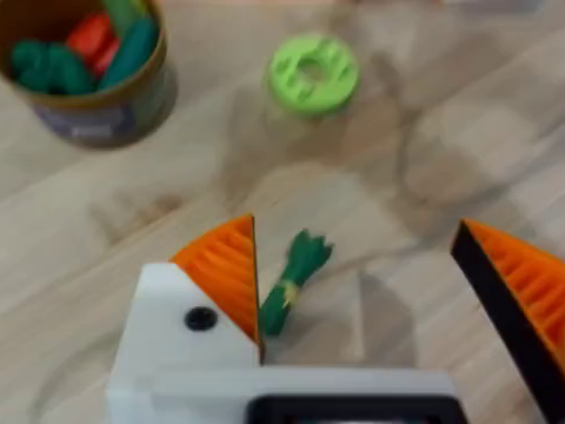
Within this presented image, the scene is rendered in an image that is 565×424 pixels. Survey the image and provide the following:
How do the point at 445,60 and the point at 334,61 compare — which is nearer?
the point at 334,61

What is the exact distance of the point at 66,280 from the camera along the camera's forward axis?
0.36 meters

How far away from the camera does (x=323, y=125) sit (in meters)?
0.43

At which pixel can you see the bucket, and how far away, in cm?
(78, 71), 33.9 cm

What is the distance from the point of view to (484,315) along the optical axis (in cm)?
39.0

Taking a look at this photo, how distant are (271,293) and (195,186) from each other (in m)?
0.12

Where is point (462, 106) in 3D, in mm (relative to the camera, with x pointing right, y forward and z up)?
(187, 461, 110)

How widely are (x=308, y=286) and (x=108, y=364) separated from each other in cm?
17.9

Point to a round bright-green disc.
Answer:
(313, 73)

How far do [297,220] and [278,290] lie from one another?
72mm

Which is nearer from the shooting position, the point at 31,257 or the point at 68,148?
the point at 31,257

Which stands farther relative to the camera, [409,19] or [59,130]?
[409,19]

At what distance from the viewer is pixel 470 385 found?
37.1 centimetres

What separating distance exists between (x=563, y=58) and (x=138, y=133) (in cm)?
47.0

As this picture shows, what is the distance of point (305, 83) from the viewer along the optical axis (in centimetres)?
42.4

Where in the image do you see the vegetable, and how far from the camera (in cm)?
[292, 283], 35.6 cm

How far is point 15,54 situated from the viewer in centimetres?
32.7

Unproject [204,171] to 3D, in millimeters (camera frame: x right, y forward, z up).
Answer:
(-74, 403, 38)

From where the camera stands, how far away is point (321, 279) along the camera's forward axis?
0.38 meters

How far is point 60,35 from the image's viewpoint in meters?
0.39
